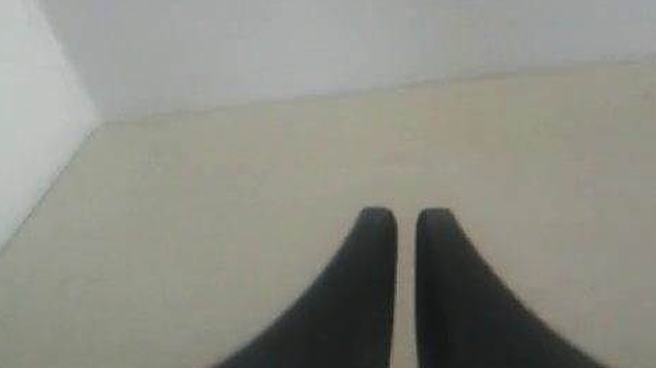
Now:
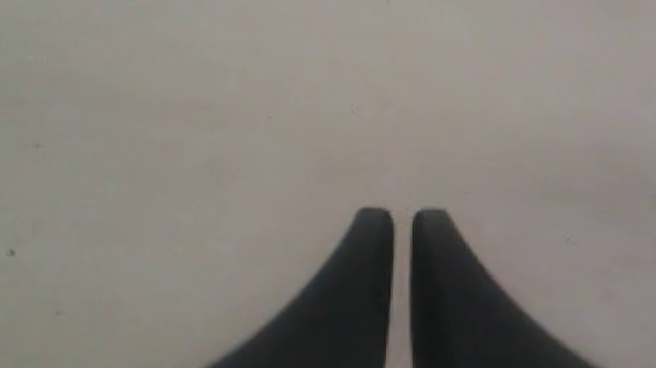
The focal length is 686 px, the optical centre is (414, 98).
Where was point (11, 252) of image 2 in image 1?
out of view
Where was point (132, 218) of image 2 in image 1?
out of view
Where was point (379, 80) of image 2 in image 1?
[634, 297]
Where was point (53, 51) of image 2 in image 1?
hidden
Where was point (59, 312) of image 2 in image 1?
out of view
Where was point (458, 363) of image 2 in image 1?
on the gripper
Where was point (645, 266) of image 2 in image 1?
out of view
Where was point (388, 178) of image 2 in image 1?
out of view
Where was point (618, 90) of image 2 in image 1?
out of view
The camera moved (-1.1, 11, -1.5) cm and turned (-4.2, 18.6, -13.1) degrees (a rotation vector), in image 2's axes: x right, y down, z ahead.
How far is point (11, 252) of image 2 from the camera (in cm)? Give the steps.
Match in image 1: out of view, so can't triangulate
Depth by eye ≈ 30.7 cm
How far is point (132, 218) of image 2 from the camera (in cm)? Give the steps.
Match in image 1: out of view, so can't triangulate
Depth by eye ≈ 33.1 cm
